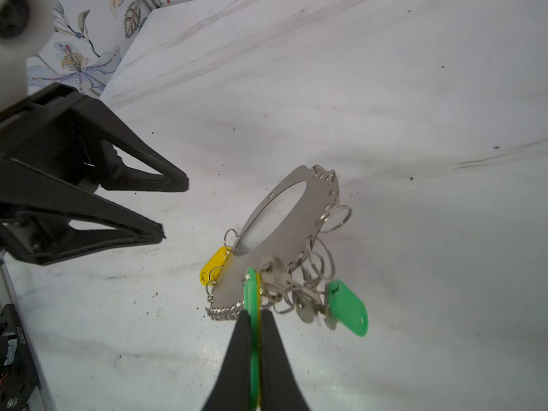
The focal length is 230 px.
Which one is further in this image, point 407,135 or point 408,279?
point 407,135

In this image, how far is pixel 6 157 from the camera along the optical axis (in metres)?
0.100

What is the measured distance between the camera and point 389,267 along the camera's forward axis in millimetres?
203

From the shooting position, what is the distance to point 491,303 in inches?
6.90

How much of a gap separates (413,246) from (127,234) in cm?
21.3

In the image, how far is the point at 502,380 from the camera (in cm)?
16.4

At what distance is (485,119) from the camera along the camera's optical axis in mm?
210

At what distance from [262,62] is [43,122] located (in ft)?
0.978

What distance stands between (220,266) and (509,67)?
1.049ft

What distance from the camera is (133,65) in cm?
52.8

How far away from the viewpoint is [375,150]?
0.776 feet

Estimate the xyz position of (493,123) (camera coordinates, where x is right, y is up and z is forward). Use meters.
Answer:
(0.181, 0.065, 0.207)

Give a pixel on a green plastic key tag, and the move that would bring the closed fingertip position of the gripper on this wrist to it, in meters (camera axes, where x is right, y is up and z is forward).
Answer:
[250,289], offset (0.000, 0.013, 0.002)

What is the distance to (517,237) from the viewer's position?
181 millimetres

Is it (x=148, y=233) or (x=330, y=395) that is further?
(x=330, y=395)

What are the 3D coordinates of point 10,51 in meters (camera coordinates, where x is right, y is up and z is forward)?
(-0.117, 0.064, 0.088)

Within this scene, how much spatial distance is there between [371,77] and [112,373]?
450 millimetres
